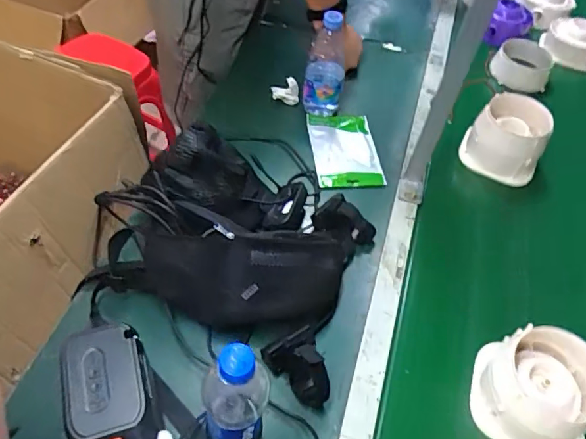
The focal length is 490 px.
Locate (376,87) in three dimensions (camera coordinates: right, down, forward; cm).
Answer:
(17.6, -28.0, 103.3)

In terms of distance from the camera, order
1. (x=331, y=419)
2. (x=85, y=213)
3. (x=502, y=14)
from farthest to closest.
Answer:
1. (x=502, y=14)
2. (x=85, y=213)
3. (x=331, y=419)

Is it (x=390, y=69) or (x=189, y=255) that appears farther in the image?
(x=390, y=69)

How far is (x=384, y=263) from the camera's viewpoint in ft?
2.445

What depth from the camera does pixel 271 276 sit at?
650mm

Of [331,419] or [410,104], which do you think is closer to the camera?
[331,419]

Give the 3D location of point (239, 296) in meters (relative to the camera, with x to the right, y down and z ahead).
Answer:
(-0.069, 0.100, 0.635)

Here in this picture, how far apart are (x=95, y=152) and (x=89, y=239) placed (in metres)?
0.126

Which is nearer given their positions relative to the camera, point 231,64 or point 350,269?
point 350,269

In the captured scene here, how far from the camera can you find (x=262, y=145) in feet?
2.870

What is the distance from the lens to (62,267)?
2.175 feet

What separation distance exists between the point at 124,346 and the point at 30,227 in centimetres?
23.7

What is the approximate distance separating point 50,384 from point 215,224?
27.6cm

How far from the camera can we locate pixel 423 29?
116.5 centimetres

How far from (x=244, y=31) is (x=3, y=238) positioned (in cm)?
75.3

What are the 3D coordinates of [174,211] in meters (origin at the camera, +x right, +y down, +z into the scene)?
(-0.155, -0.010, 0.642)

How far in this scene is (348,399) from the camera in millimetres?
620

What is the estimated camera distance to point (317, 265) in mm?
670

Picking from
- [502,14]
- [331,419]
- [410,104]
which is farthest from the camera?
[502,14]

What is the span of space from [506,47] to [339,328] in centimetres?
73.3

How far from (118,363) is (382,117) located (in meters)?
0.708

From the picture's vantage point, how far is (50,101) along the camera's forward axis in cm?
83.7

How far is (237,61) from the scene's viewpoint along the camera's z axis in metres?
1.107
